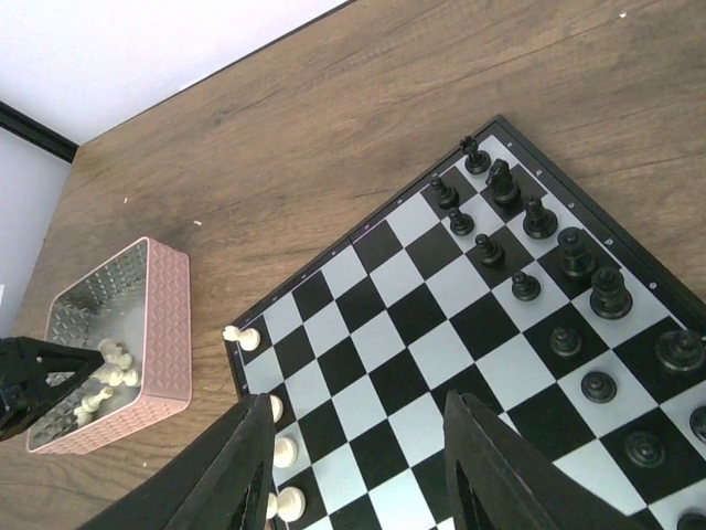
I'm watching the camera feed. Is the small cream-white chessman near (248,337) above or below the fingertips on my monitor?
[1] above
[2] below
1
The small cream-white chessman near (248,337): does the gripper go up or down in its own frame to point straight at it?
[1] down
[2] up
1
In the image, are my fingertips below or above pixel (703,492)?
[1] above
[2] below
1
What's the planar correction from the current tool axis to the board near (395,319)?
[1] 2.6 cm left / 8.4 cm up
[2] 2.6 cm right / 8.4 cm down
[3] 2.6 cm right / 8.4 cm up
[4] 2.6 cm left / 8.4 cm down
2
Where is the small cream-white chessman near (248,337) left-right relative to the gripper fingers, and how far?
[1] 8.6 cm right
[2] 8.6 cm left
2
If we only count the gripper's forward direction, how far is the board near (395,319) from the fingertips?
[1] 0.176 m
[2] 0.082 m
1
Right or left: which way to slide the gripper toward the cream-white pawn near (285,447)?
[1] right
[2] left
2
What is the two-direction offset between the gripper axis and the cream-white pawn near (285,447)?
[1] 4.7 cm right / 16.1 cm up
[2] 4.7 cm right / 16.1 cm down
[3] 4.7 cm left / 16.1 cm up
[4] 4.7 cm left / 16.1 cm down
4
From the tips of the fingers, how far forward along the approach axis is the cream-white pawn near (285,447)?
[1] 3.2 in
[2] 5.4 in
2
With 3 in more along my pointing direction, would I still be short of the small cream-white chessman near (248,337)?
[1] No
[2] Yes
2
